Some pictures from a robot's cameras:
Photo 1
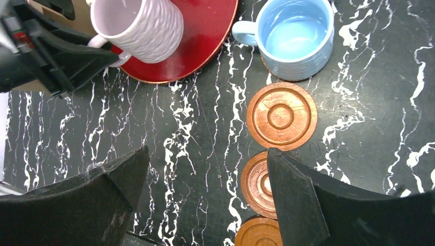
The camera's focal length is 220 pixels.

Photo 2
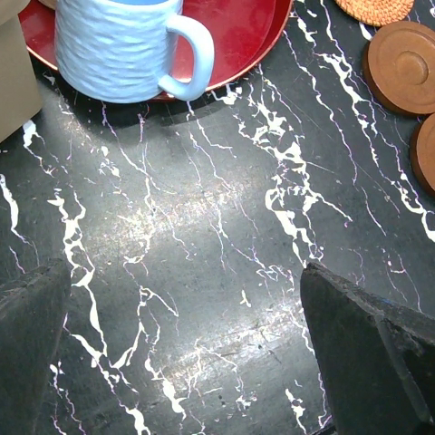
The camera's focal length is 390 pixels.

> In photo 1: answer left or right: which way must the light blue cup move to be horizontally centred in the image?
left
